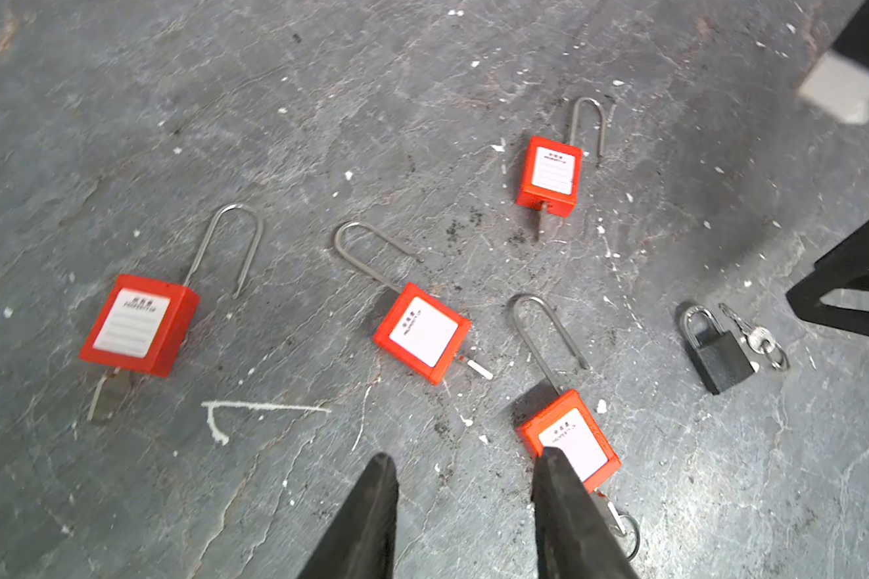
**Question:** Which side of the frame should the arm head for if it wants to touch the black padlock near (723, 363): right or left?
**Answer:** Right.

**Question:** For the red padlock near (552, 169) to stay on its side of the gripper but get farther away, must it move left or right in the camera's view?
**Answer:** Right.

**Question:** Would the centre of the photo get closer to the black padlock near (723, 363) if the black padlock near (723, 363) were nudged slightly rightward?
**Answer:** No.

